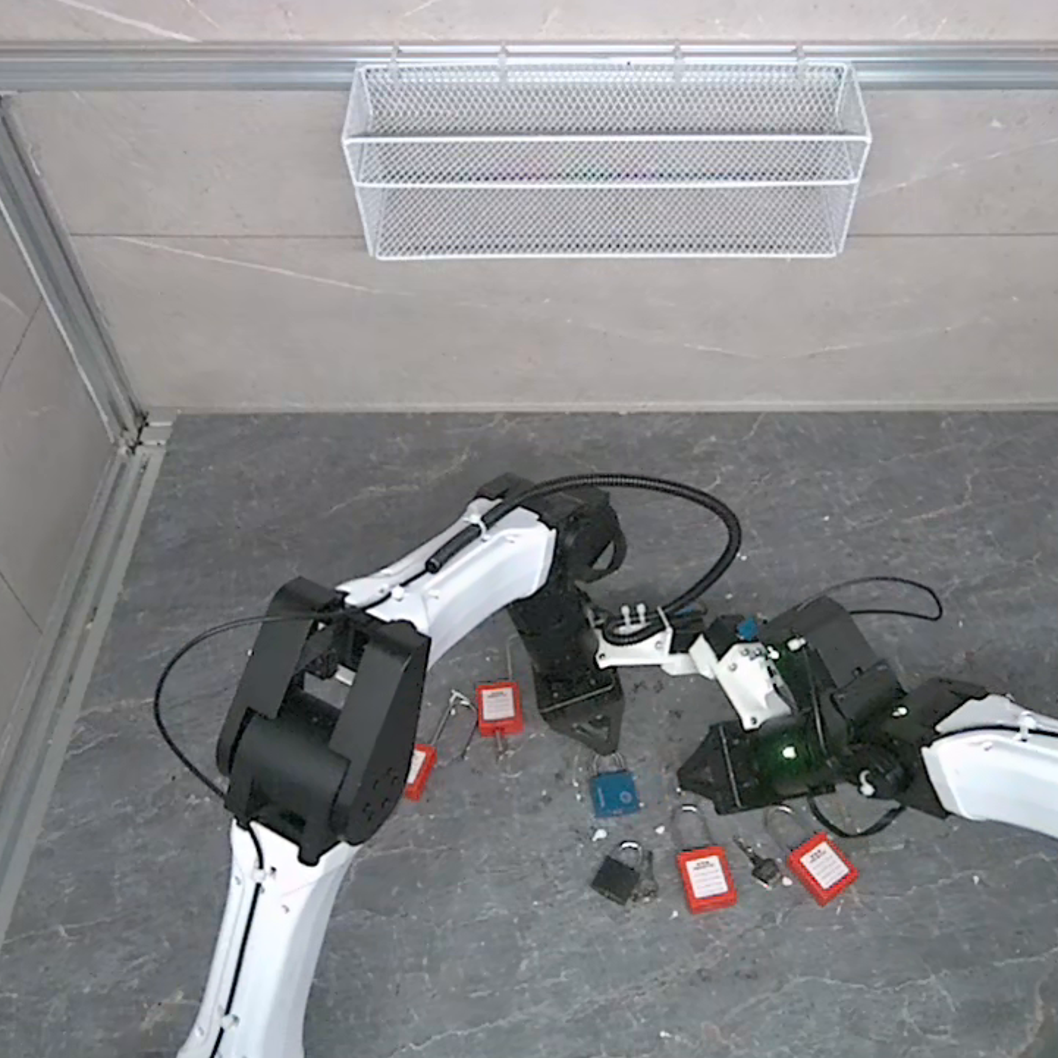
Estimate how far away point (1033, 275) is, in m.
1.124
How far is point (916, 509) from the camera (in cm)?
115.1
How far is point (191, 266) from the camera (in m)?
1.111
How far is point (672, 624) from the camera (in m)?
0.862
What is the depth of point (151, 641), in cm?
104.6
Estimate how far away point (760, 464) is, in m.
1.191
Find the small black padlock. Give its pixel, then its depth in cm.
(618, 875), 89.2 cm
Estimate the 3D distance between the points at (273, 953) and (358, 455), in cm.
66.9
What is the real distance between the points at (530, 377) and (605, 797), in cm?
50.8
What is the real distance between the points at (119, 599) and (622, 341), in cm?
59.1
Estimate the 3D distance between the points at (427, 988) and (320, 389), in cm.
68.6
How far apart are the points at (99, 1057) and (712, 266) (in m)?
0.891
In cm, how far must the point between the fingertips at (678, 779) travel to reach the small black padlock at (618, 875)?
9.6
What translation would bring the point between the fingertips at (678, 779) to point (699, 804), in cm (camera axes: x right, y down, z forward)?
2.2, 3.4, 4.7
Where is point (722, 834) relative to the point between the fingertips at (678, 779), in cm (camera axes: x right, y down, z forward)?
4.1, 5.5, 3.3
